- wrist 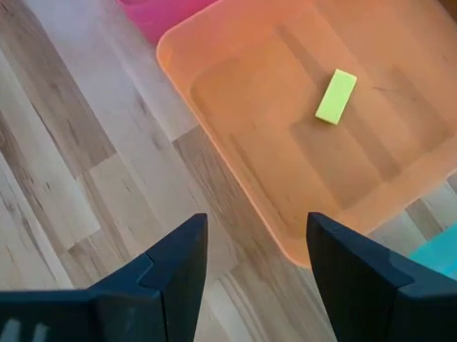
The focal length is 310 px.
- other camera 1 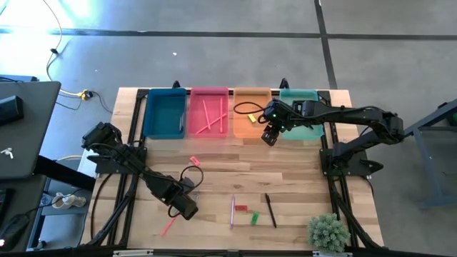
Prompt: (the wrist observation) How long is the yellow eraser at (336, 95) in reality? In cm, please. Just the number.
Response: 4.7

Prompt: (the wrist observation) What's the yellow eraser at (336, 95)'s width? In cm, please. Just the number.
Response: 2.0

